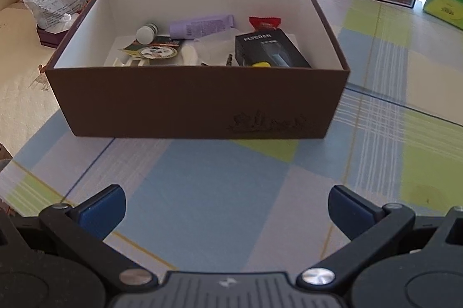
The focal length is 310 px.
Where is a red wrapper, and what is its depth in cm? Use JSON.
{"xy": [265, 22], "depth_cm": 49.3}
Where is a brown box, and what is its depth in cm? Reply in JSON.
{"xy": [198, 100], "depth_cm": 34.1}
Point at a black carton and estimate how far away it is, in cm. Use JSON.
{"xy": [270, 51], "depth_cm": 44.7}
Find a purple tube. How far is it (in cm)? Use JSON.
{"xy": [202, 26], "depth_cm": 52.2}
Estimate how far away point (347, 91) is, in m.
0.459
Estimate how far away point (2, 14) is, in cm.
124.9
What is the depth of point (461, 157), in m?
0.364
